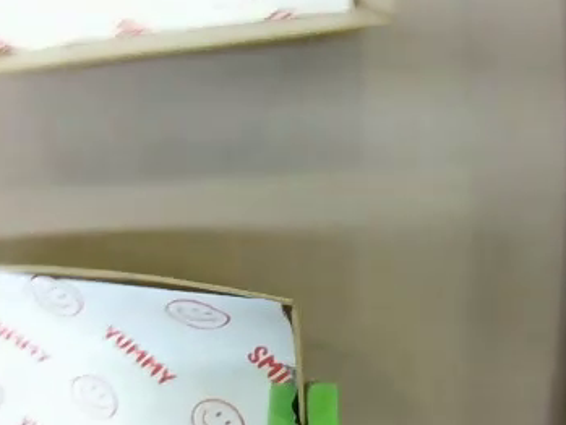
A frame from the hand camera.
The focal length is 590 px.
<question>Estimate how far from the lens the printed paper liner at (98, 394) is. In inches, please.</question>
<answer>around 6.4 inches</answer>
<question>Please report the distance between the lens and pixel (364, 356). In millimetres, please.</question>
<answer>around 185 millimetres</answer>
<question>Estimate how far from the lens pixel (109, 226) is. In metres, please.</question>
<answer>around 0.183 metres</answer>
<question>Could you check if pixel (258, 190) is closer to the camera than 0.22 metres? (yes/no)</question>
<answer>yes</answer>
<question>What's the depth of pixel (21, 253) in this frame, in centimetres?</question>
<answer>around 18.7 centimetres</answer>
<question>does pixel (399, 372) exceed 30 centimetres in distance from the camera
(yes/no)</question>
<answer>no</answer>
